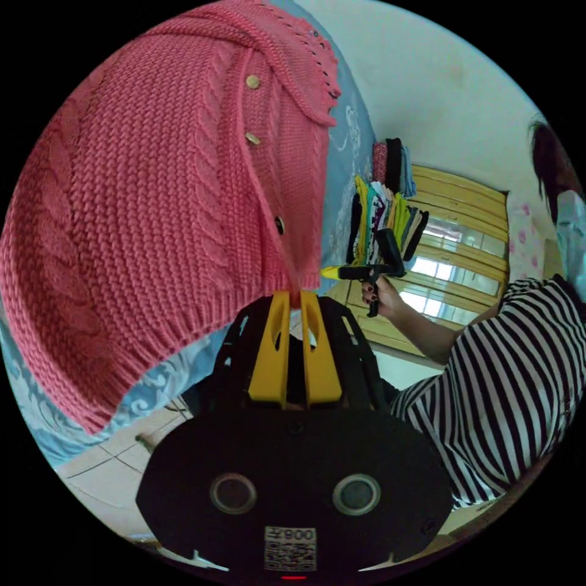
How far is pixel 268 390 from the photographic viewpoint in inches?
2.52

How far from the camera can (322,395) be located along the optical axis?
0.063 metres

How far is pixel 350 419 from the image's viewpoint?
1.89 inches

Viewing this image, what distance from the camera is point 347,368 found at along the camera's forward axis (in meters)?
0.072

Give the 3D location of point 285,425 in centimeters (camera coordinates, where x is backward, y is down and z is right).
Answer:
(-4.7, 4.2, -0.3)

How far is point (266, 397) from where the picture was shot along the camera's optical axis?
62mm

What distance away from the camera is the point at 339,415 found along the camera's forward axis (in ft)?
0.162

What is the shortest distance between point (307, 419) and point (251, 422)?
1.9cm

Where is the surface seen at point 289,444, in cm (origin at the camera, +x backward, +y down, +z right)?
(-4.2, 4.6, -0.2)

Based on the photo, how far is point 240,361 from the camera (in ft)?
0.243

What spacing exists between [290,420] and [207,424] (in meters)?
0.029

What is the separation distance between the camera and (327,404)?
62 mm

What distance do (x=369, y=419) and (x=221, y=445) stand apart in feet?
0.165

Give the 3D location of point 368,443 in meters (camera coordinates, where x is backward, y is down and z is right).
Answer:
(-0.041, 0.047, 0.024)

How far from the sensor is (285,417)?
0.050 meters
